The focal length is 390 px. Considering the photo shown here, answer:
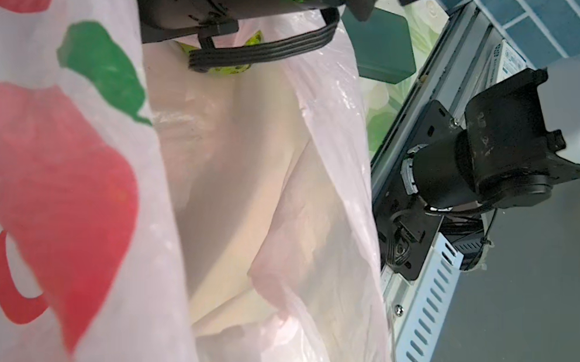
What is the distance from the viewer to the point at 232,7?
136 millimetres

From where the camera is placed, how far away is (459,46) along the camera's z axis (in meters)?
0.546

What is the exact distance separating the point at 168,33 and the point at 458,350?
39.3cm

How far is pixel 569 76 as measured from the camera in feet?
0.901

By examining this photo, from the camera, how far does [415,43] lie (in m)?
0.506

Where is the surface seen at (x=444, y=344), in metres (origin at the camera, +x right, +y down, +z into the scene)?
(0.145, 0.147, 0.402)

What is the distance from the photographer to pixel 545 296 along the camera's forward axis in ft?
1.679

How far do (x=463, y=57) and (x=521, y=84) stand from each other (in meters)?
0.258

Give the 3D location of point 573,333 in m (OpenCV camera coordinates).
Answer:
(0.337, 0.171, 0.523)

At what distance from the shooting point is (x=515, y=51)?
2.032ft

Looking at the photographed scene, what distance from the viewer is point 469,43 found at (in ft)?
1.826

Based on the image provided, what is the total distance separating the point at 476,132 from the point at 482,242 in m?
0.182

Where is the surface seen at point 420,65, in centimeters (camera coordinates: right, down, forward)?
(15.5, -13.2, 50.0)

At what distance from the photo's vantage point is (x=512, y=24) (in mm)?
605

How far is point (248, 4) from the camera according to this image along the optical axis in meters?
0.132
